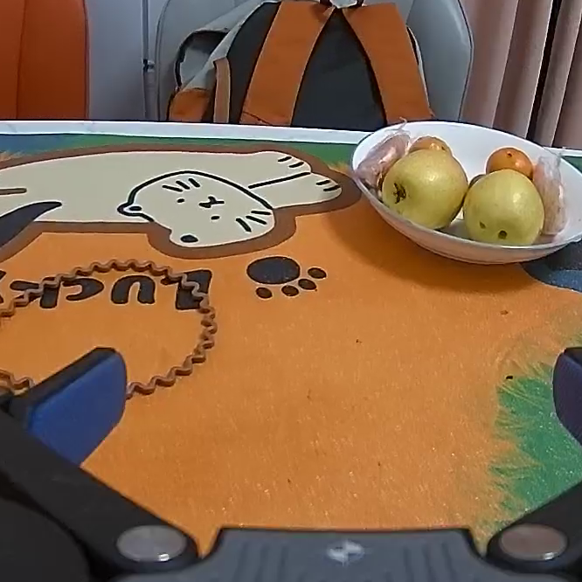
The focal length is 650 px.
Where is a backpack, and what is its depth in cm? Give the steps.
Location: (303, 63)
Edges: (180, 46), (419, 58)
Apparent size = sqrt((419 - 180)^2 + (58 - 46)^2) = 239 px
Physical size: about 34.8 cm
Distance from the camera = focal length * physical size / apparent size = 650 * 34.8 / 239 = 94.6 cm
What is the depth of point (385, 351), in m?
0.40
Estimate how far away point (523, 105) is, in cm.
182.8
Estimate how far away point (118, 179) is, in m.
0.54
